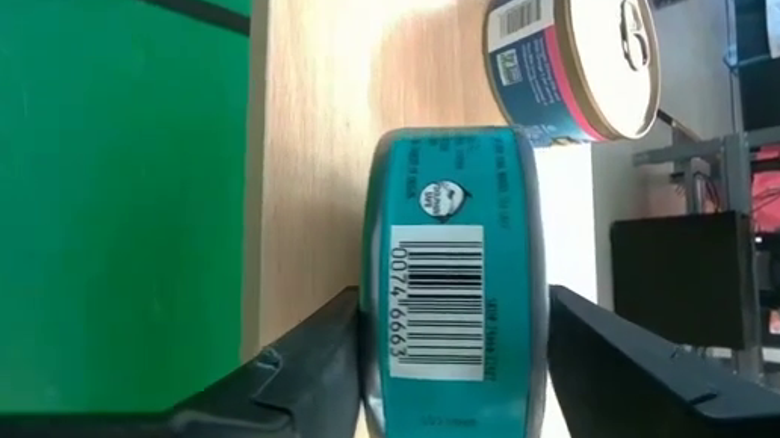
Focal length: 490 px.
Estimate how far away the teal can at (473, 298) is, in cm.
9.2
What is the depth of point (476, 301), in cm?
9.0
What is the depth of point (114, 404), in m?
0.232
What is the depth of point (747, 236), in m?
2.127
